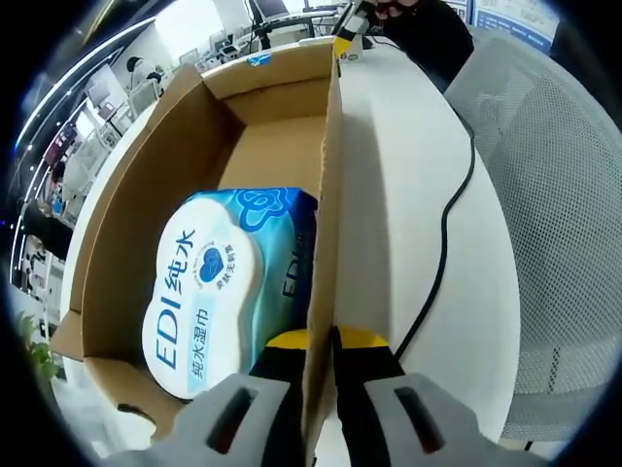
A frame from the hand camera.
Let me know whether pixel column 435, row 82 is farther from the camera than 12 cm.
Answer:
yes
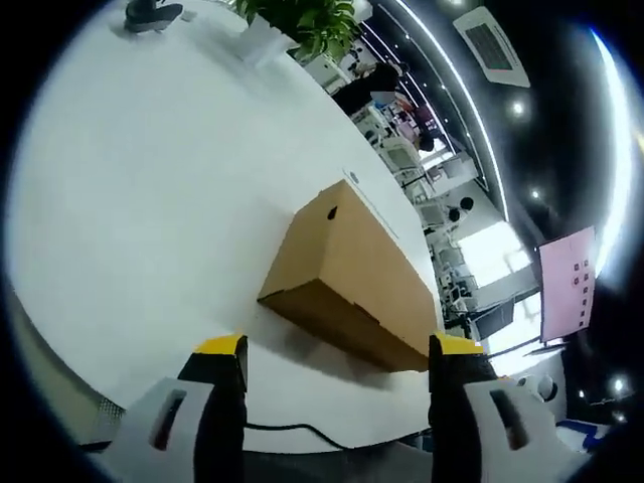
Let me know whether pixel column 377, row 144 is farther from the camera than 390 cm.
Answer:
no
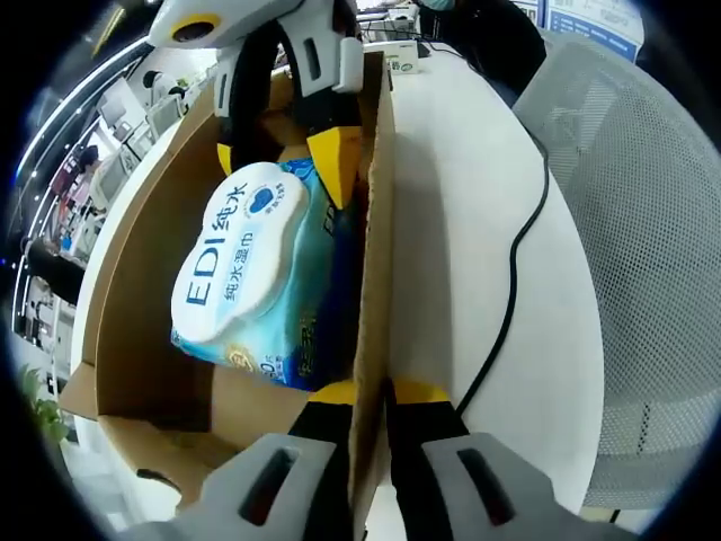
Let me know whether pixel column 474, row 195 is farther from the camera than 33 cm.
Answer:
no
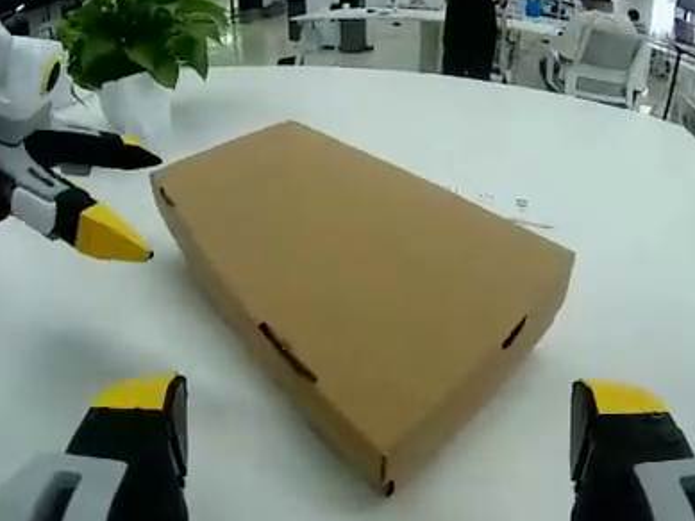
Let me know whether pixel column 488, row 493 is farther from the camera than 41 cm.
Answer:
no
